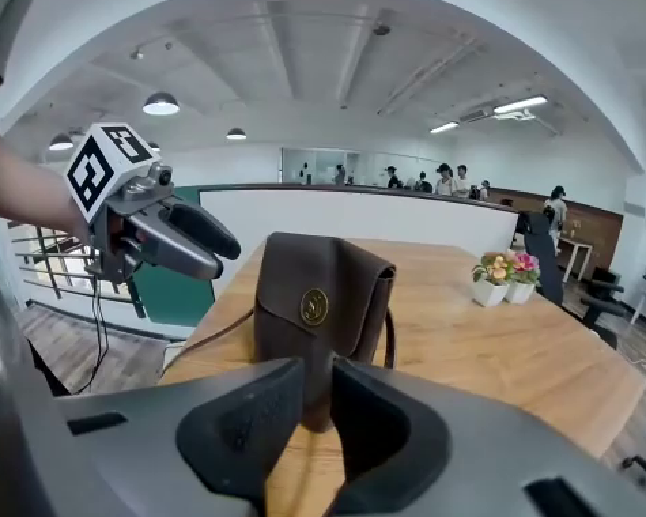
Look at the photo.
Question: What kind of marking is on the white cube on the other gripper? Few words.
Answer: Black and white square fiducial-style markers

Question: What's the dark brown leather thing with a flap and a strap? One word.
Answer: Bag

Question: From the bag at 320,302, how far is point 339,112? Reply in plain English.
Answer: Estimated: 621.7 centimetres.

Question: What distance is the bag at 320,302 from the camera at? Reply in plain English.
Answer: 21.7 centimetres or so.

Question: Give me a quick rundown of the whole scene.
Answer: A gripper is at a wooden table with a brown leather bag between its jaws, and a second hand-held gripper comes in from the left. Two small white pots of colourful flowers sit on the table. Behind a low white partition is a bright open room with several people in it.

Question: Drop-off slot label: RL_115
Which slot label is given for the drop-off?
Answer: RL_115

